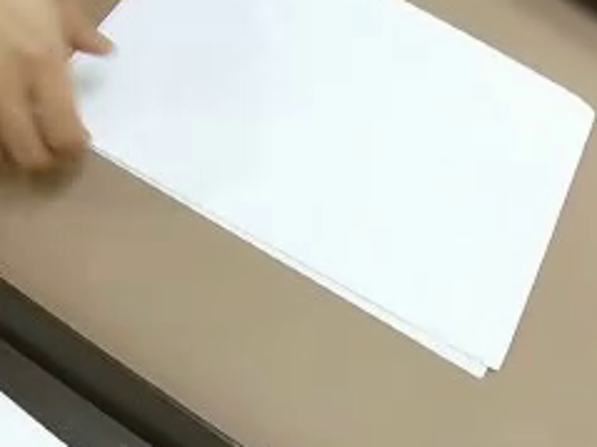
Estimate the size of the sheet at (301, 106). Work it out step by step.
True size ≈ 29.9 cm
Edge pixels: (120, 3), (545, 245)
Size in the image = √((545 - 120)² + (245 - 3)²) = 489 px
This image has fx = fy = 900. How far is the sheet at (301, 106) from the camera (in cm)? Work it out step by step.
Distance = focal length × true size / size in the image = 900 × 29.9 / 489 = 55.0 cm
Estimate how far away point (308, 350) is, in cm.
46.7
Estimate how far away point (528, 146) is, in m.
0.55
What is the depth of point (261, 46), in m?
0.55
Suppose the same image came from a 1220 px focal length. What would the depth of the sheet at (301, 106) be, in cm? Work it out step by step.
Distance = focal length × true size / size in the image = 1220 × 29.9 / 489 = 74.6 cm
